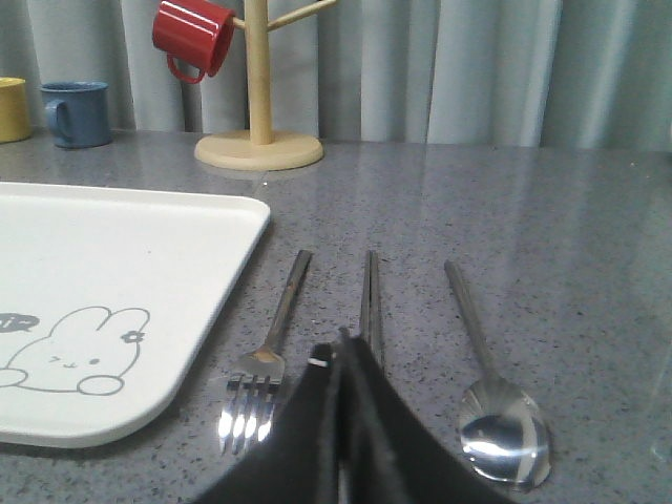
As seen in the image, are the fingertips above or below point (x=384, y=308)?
below
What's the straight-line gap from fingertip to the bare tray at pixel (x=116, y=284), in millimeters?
251 millimeters
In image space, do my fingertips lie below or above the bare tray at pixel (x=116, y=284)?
below
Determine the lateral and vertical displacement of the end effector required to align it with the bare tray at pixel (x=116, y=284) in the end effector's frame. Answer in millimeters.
left by 140 millimeters / down by 69 millimeters
